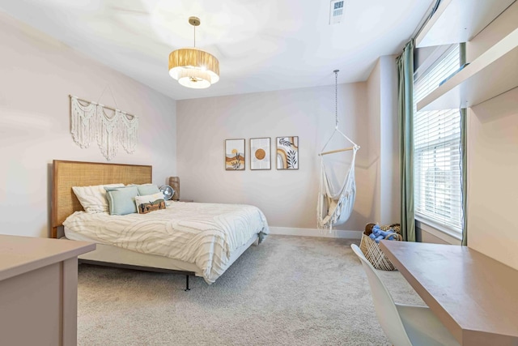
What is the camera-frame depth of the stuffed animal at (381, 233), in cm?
261.3
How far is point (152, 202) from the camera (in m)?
2.963
